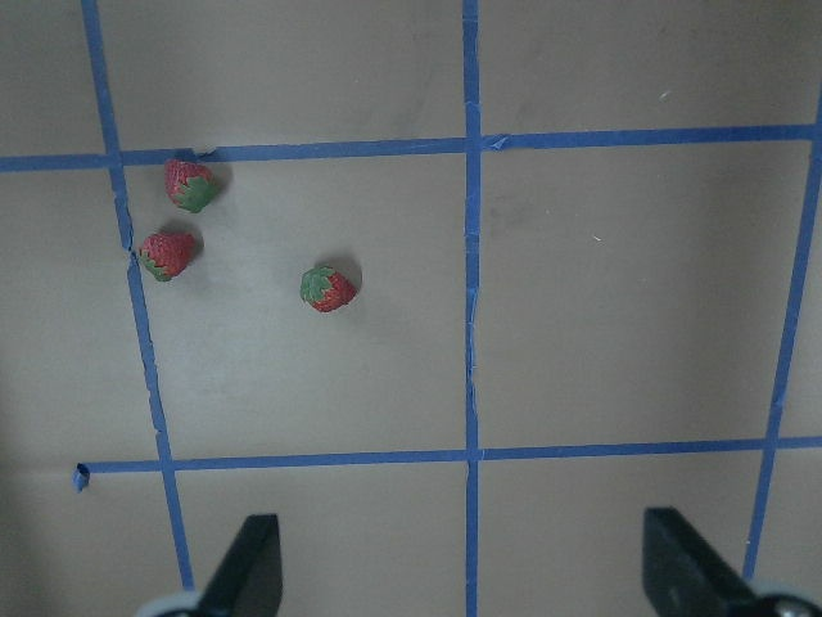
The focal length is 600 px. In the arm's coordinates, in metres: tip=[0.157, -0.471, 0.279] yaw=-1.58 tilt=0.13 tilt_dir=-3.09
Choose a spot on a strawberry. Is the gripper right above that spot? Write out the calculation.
Strawberry: pixel (326, 289)
Spot straight below the gripper: (429, 300)
Offset right in the image ≈ -0.068 m
Offset up in the image ≈ 0.016 m
Image right, in the arm's axes = (cos(yaw), sin(yaw)) = (cos(-1.58), sin(-1.58)) = (-0.009, -1.000)
Image up, in the arm's axes = (-sin(yaw), cos(yaw)) = (1.000, -0.009)
Move = offset right × image right + offset up × image up = -0.068 × (-0.009, -1.000) + 0.016 × (1.000, -0.009) = (0.017, 0.068) m
Target = tip + move = (0.157, -0.471) + (0.017, 0.068) = (0.174, -0.403) m
Length of the move = √(0.017² + 0.068²) = 0.070 m
Lined up (within 0.02 m)? 0.070 ≥ 0.02, so no
